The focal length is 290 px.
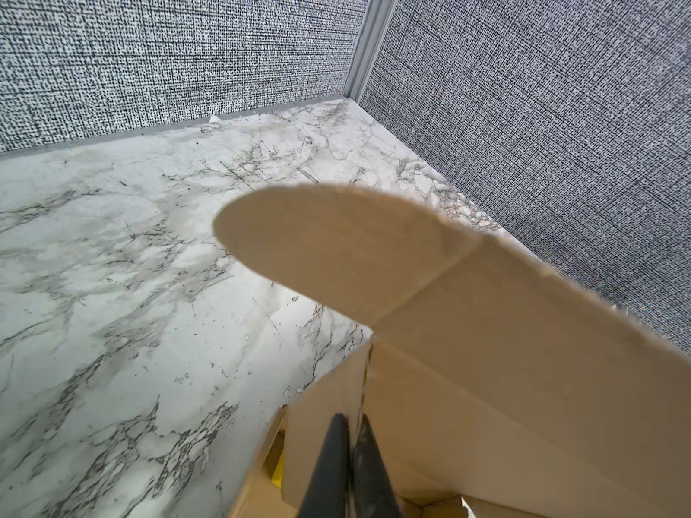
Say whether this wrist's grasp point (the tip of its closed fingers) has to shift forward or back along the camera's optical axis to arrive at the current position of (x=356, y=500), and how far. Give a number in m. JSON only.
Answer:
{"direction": "back", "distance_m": 0.029}

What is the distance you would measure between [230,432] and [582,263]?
69.8cm

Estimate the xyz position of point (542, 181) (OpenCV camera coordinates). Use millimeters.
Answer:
(392, -144, 579)

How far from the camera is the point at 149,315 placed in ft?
0.83

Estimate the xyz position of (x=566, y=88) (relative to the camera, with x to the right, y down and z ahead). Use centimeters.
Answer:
(38.4, -27.7, 50.7)

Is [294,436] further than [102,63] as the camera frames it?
No

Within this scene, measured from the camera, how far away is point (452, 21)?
0.56m

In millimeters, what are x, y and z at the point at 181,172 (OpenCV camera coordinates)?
(-201, -98, 358)

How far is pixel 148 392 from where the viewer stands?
22.0 cm

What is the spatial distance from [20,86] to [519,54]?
27.56 inches

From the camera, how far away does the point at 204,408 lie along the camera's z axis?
0.23 meters

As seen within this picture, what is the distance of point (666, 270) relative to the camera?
0.52 meters

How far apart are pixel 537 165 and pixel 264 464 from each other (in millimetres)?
650

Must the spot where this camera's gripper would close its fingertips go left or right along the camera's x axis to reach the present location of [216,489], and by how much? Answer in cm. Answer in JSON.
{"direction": "left", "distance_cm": 9.1}

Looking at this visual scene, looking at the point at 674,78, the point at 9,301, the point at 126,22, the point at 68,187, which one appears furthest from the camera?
the point at 674,78

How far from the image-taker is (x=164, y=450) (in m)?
0.20

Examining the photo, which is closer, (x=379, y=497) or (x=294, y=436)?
(x=379, y=497)

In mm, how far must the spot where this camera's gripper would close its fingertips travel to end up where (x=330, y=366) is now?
199

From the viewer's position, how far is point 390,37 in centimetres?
63.4

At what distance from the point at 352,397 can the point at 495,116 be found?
0.65 metres

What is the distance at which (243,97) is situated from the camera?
50.3 cm

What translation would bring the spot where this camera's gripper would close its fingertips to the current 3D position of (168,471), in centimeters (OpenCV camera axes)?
(-12.3, 8.5, 10.5)

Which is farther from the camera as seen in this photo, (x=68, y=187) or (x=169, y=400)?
(x=68, y=187)

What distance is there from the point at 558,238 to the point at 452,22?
1.489ft

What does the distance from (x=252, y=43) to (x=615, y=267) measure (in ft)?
2.49

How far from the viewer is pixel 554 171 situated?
0.56m

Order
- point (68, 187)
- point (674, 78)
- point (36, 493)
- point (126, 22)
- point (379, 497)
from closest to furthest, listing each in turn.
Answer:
point (379, 497) < point (36, 493) < point (68, 187) < point (126, 22) < point (674, 78)
